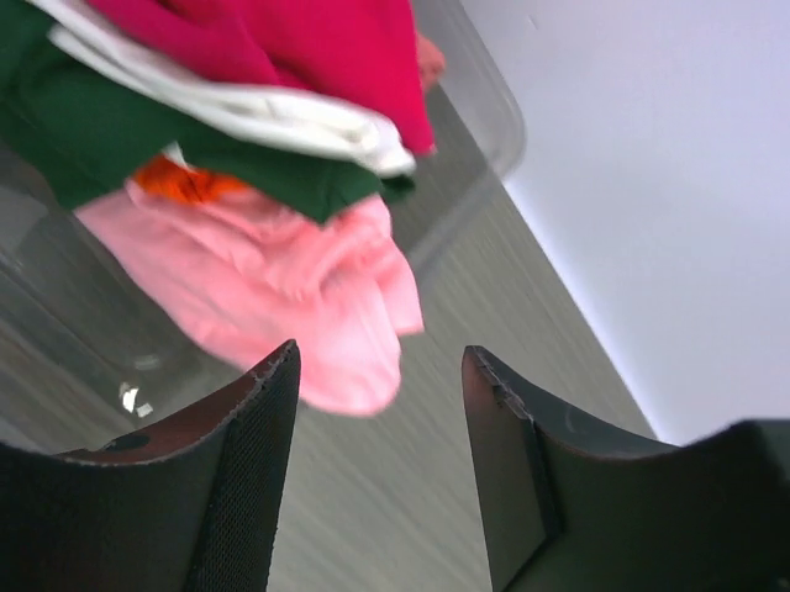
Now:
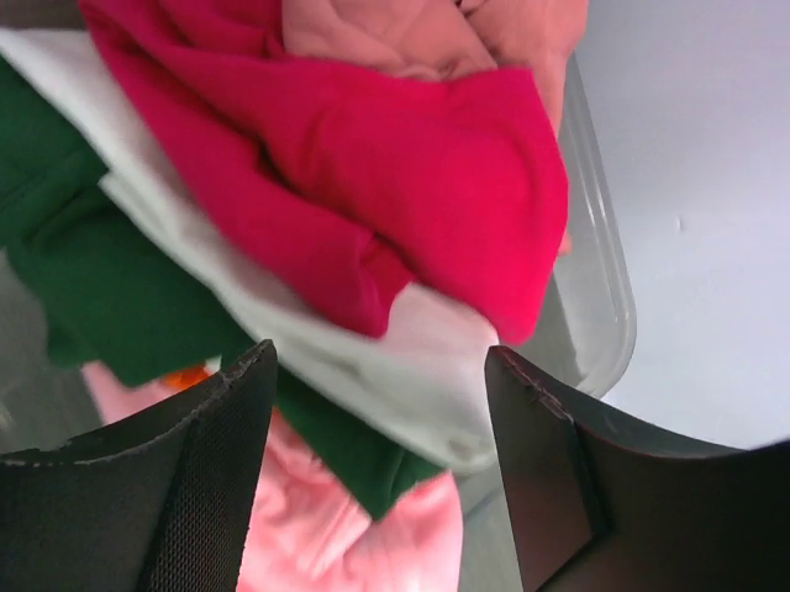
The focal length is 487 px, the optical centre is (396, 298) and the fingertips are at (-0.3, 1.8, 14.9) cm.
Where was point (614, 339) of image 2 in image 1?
[507, 128]
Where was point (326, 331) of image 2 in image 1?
[246, 89]
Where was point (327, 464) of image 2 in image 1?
[290, 206]
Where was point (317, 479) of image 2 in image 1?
[286, 231]
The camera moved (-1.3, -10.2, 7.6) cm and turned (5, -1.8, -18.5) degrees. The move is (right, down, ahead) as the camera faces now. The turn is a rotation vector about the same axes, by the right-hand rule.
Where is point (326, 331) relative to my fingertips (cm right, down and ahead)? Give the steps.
Match in image 1: (246, 89)
Lens distortion: small
Corrected for the turn = (246, 89) rotated by (-5, 1.8, 18.5) degrees = (331, 106)
Parallax in y = 106 - 331 = -225 px
Pixels from centre = 106 - 298 = -192 px
Depth = (focal length · move down - pixels from centre · move ahead) / parallax = (487 · (-10.2) - (-192) · 7.6) / (-225) = (-4967.4 - (-1459.2)) / (-225) = -3508.2 / (-225) = 15.6 cm
Right of the camera = (x - centre x) · depth / focal length = (326 - 396) · 15.6 / 487 = -2.2 cm
Down from the camera = (y - centre y) · depth / focal length = (331 - 298) · 15.6 / 487 = 1.1 cm
From the fingertips = (right, down, depth) - fingertips = (-2.2, 1.1, 15.6) - (-0.3, 1.8, 14.9) = (-1.9, -0.7, 0.7) cm
If I closed now, would that point be between the fingertips? maybe
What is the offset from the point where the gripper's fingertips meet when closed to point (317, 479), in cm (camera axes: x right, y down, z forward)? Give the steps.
Match in image 1: (286, 231)
Lens distortion: small
Corrected for the turn = (286, 231) rotated by (-5, 1.8, 18.5) degrees = (323, 245)
Parallax in y = 245 - 479 = -234 px
Pixels from centre = 245 - 298 = -53 px
Depth = (focal length · move down - pixels from centre · move ahead) / parallax = (487 · (-10.2) - (-53) · 7.6) / (-234) = (-4967.4 - (-402.8)) / (-234) = -4564.6 / (-234) = 19.5 cm
Right of the camera = (x - centre x) · depth / focal length = (317 - 396) · 19.5 / 487 = -3.2 cm
Down from the camera = (y - centre y) · depth / focal length = (479 - 298) · 19.5 / 487 = 7.2 cm
From the fingertips = (right, down, depth) - fingertips = (-3.2, 7.2, 19.5) - (-0.3, 1.8, 14.9) = (-2.9, 5.4, 4.6) cm
If I closed now, would that point be between the fingertips? no
